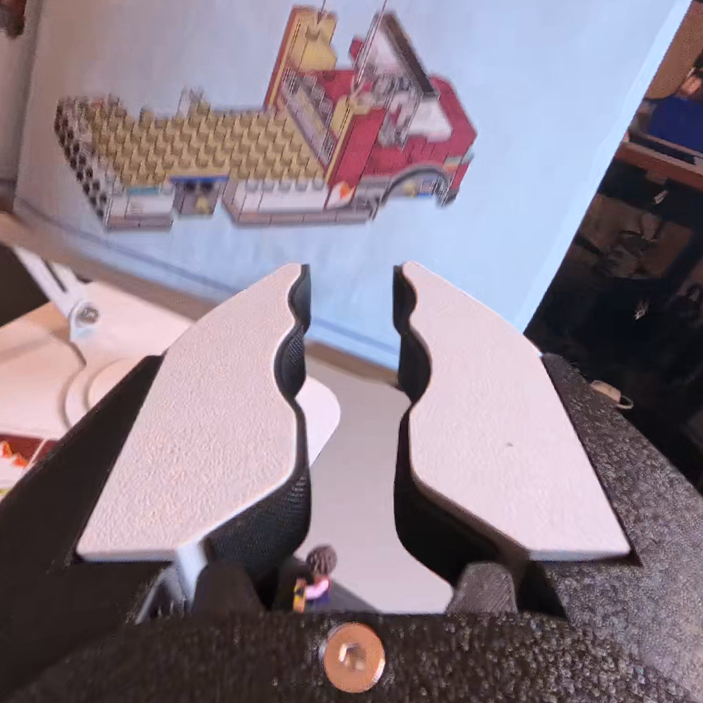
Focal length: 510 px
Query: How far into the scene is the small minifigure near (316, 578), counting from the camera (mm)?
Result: 252 mm
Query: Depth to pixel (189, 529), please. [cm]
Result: 6.8 cm
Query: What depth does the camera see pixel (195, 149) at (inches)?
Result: 5.9 in
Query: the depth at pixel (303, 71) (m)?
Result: 0.136 m
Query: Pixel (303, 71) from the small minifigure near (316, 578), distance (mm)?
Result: 218 mm
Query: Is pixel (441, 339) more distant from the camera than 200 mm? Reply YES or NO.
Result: NO
